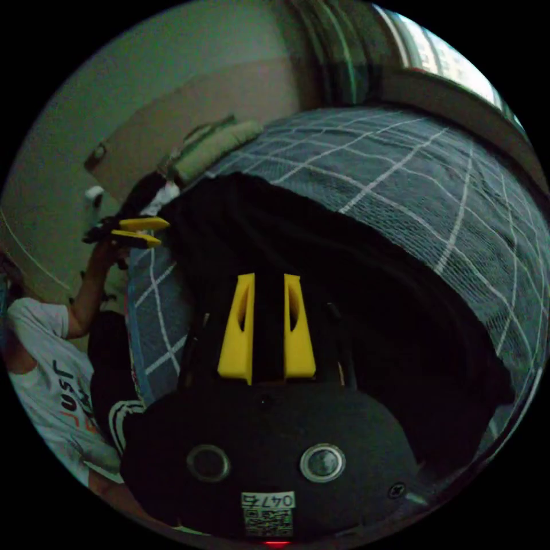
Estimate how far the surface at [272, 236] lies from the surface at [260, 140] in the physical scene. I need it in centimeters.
Approx. 85 cm.

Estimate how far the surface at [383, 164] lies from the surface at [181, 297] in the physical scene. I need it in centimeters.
Approx. 66 cm.

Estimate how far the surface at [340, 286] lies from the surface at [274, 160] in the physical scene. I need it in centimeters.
Approx. 55 cm.

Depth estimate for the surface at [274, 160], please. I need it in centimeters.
Approx. 51 cm.

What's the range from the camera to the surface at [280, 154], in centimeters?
Approx. 52 cm.

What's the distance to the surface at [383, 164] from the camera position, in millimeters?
Approx. 339 mm.

